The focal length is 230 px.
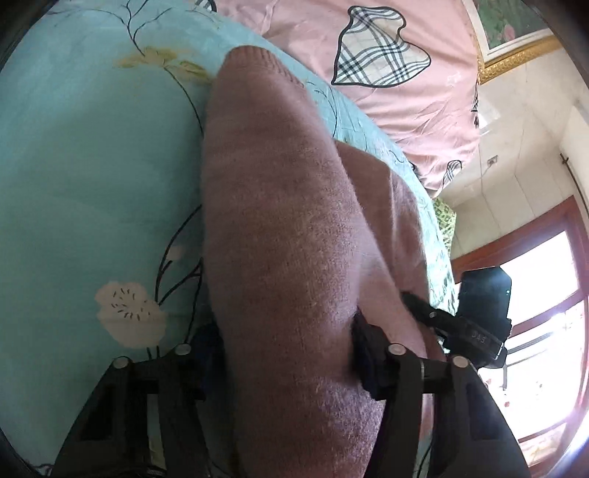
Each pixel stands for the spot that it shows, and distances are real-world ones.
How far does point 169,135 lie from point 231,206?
0.203 feet

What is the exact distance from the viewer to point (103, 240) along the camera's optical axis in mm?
74

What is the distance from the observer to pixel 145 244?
8.8 cm

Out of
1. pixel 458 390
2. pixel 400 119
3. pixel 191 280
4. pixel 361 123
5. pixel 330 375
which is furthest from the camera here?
pixel 400 119

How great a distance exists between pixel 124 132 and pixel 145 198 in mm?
39

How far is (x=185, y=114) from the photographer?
108 millimetres

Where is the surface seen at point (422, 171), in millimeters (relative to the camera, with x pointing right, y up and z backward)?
(400, 230, -585)

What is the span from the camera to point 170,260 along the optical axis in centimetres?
9.6

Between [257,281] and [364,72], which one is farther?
[364,72]

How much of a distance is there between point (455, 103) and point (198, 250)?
2.286ft

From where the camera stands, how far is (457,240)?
1675 mm

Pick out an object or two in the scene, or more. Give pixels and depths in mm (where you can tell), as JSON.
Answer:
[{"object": "pink knitted garment", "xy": [279, 228], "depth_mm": 86}, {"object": "red-framed window", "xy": [544, 294]}, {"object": "teal floral bedsheet", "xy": [92, 183]}]

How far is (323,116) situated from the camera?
0.249 m

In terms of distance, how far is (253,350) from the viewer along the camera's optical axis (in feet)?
0.240

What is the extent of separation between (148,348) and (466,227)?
2.284 meters

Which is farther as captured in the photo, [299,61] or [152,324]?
[299,61]

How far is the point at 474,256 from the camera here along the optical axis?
1543 mm

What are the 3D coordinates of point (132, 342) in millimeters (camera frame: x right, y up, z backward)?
(-67, -40, -72)
